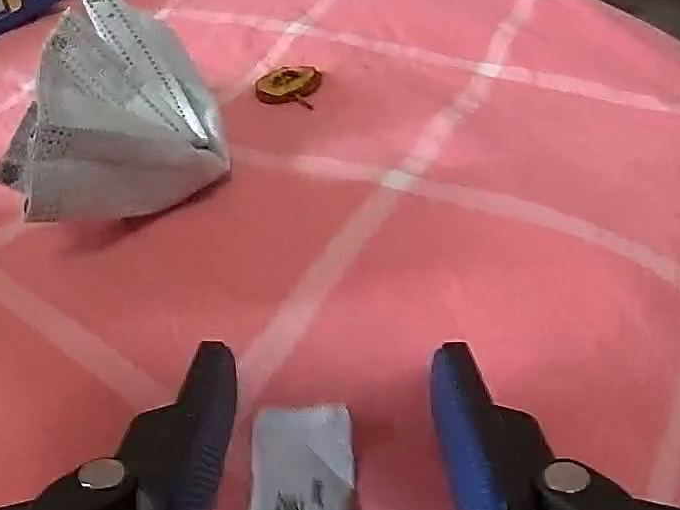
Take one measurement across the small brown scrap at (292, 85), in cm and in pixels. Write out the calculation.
Physical size ≈ 3.0 cm
Opposite edges: (254, 81), (319, 89)
Size in pixels = √((319 − 254)² + (89 − 81)²) = 65 px
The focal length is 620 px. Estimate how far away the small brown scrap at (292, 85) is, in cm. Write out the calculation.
Distance from the camera = focal length × physical size / size in pixels = 620 × 3.0 / 65 = 28.6 cm
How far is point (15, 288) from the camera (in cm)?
17.4
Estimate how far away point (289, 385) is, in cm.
14.4
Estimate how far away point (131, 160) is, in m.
0.178
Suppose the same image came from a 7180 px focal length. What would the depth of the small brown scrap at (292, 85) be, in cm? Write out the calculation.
Distance from the camera = focal length × physical size / size in pixels = 7180 × 3.0 / 65 = 331.4 cm
